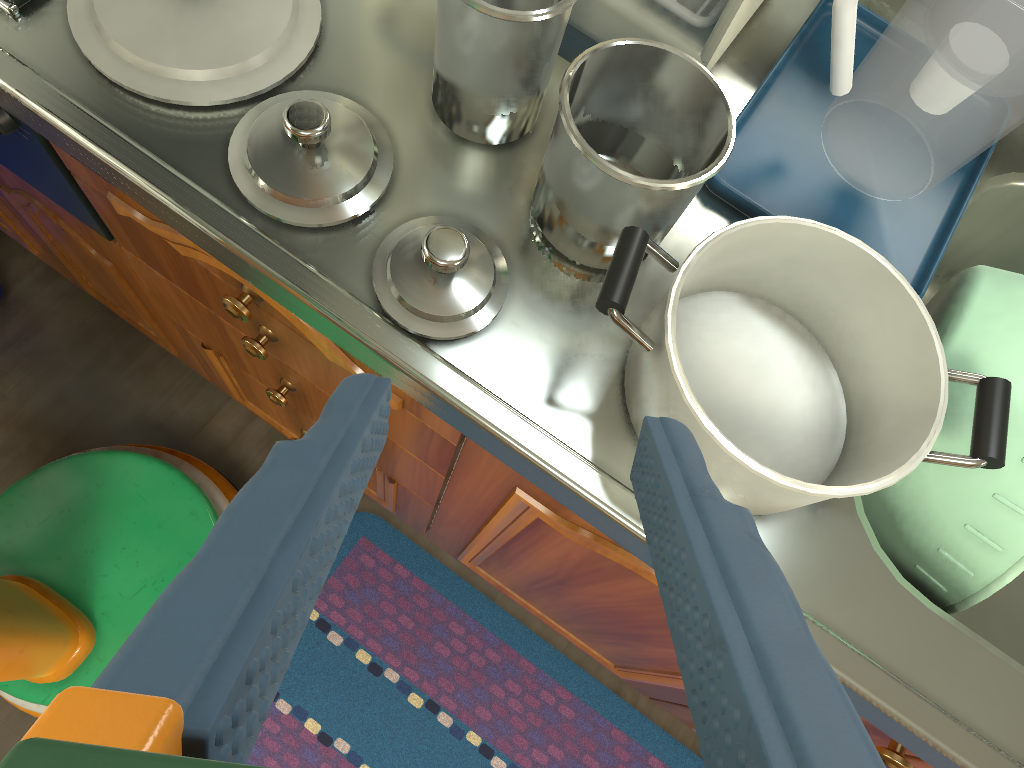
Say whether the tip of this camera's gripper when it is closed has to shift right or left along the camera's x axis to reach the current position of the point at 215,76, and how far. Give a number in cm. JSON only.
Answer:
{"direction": "left", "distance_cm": 21.7}

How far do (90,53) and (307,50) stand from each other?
0.152m

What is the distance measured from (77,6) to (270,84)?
0.493ft

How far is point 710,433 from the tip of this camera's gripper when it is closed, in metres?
0.250

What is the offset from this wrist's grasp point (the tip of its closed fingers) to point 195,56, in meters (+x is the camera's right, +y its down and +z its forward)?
(-0.230, -0.248, 0.342)

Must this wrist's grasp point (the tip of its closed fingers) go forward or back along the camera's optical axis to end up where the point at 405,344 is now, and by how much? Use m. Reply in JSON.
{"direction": "forward", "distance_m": 0.312}

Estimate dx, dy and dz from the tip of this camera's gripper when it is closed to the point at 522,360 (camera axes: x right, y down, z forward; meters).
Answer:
(0.007, -0.027, 0.326)

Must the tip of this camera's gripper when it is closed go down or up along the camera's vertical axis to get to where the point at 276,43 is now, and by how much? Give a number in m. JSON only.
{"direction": "up", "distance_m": 0.266}

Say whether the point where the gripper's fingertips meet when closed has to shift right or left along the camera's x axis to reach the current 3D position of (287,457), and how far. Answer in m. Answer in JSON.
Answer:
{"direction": "left", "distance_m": 0.039}

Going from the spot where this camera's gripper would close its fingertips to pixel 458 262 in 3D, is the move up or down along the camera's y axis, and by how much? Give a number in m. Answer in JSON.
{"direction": "up", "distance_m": 0.089}

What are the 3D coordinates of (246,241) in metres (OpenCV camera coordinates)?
(-0.183, -0.098, 0.486)

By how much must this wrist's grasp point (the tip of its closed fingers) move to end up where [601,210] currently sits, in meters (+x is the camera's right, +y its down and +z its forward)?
(0.058, -0.123, 0.289)

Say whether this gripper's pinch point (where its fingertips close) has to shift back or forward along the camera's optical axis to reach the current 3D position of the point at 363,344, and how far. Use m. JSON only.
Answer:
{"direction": "forward", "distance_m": 0.312}

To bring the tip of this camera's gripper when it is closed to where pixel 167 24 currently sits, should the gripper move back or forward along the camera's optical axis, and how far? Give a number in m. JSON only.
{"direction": "forward", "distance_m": 0.344}

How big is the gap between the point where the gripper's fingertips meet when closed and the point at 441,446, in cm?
49.8

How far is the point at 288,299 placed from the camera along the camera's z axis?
1.631 feet

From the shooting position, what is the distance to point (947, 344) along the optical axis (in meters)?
0.498

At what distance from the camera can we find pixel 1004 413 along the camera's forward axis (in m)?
0.421

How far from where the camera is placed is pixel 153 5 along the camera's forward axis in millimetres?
515

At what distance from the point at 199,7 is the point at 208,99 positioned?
72 mm
